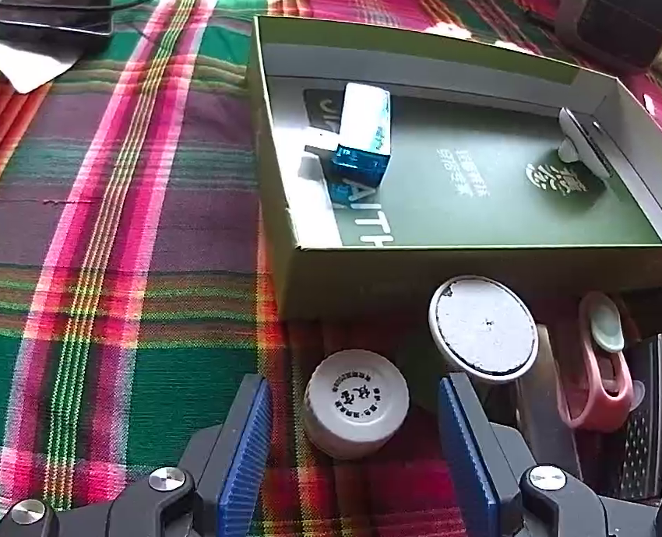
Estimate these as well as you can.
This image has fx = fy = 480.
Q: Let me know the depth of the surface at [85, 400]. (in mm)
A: 122mm
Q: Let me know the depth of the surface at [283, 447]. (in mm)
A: 127mm
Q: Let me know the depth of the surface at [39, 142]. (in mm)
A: 179mm
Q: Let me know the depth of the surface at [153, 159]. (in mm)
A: 184mm
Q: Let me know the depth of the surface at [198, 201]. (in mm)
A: 175mm
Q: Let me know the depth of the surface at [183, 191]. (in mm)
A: 177mm
